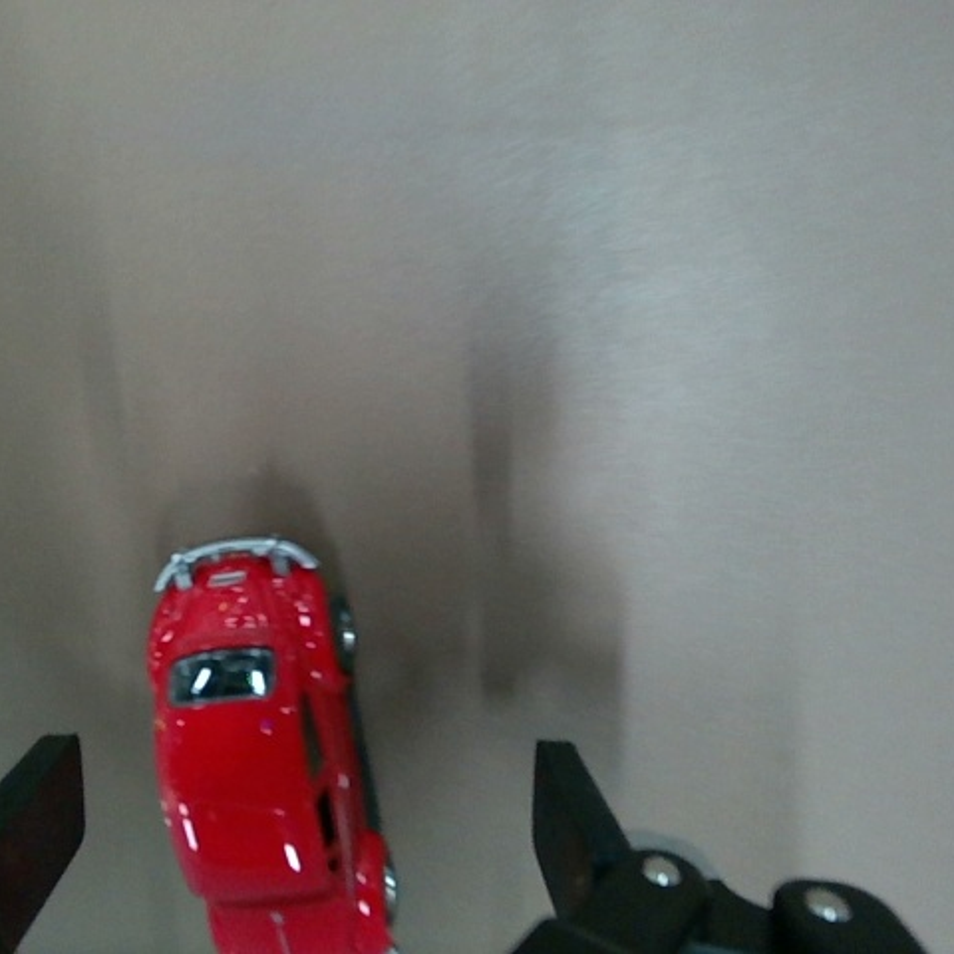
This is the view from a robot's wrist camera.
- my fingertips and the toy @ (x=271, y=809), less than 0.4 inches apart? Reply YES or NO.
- NO
